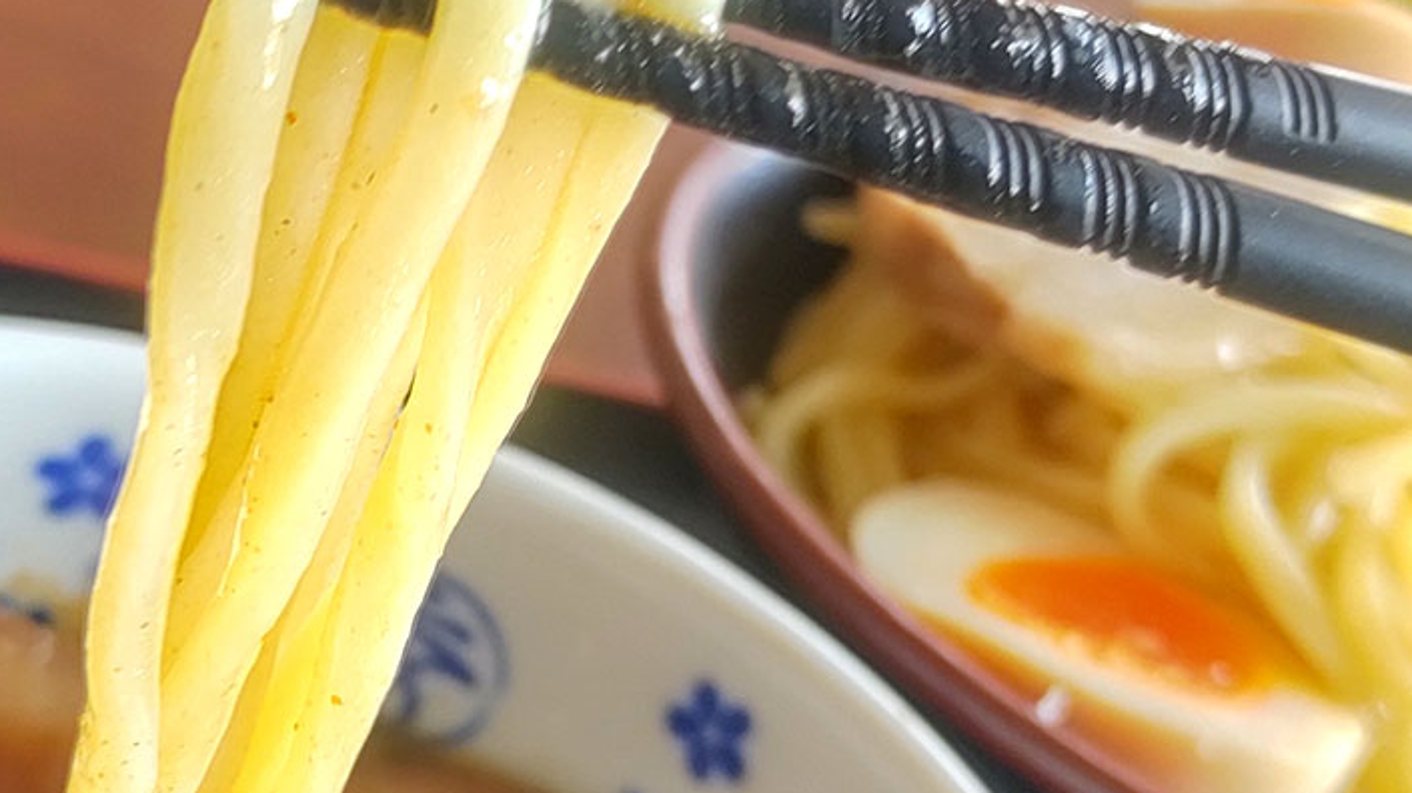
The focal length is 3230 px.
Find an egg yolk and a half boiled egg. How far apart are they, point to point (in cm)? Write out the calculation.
Egg yolk: pixel (1130, 617), depth ≈ 32.0 cm
Half boiled egg: pixel (1118, 651), depth ≈ 31.1 cm
Offset across the image ≈ 0.5 cm
Depth offset = 32.0 - 31.1 = 0.9 cm
Straight-line distance = √(offset across the image² + depth offset²) = √(0.5² + 0.9²) = 1.0 cm
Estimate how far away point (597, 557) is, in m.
0.276
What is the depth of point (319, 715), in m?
0.226
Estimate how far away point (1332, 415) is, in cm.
34.4
